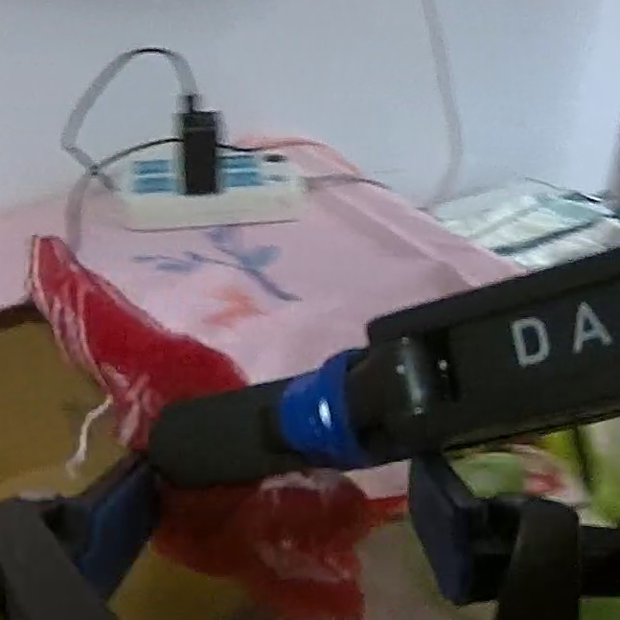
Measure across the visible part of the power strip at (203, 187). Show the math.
Actual size ~ 16.8 cm
Endpoints: (116, 194), (304, 181)
Size in pixels = sqrt((304 - 116)**2 + (194 - 181)**2) = 188 px
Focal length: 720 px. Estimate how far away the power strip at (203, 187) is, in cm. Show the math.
Depth = focal length * actual size / size in pixels = 720 * 16.8 / 188 = 64.3 cm
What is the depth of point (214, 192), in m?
0.61
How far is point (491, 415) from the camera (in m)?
0.09
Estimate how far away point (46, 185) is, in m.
0.63
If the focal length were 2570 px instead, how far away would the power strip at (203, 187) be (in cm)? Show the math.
Depth = focal length * actual size / size in pixels = 2570 * 16.8 / 188 = 229.7 cm
